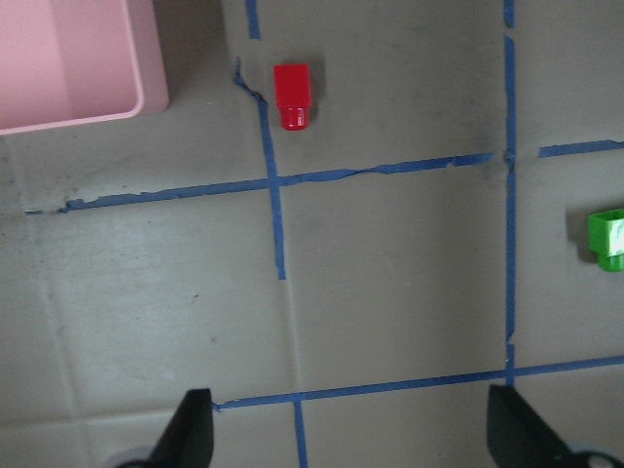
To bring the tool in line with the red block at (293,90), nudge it left.
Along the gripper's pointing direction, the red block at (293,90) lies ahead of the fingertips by 26.7 centimeters.
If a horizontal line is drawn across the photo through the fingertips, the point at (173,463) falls below it.
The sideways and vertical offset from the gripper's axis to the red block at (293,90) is 3.1 centimeters to the left and 15.9 centimeters up.
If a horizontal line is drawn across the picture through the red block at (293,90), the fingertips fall below it.
